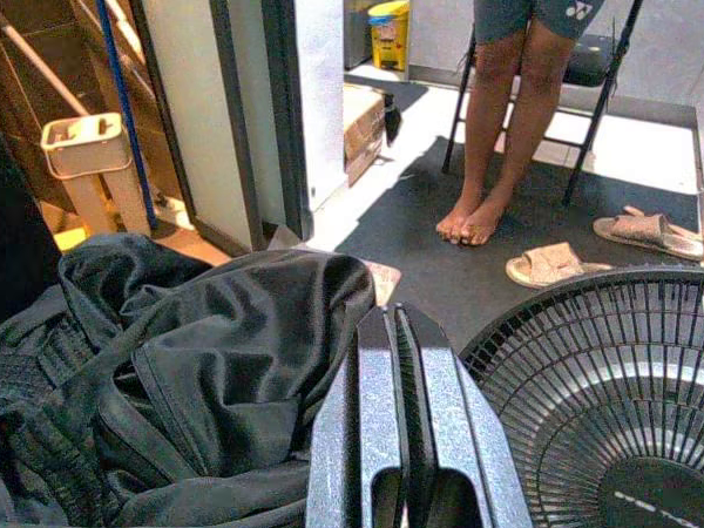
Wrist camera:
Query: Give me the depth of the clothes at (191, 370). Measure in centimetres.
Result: Its depth is about 28.0 centimeters.
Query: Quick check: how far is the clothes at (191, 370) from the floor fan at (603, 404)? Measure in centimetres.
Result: That's roughly 29.4 centimeters.
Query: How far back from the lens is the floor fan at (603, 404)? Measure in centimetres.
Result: Maybe 35.2 centimeters.
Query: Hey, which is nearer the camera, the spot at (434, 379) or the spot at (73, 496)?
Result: Looks like the spot at (434, 379).
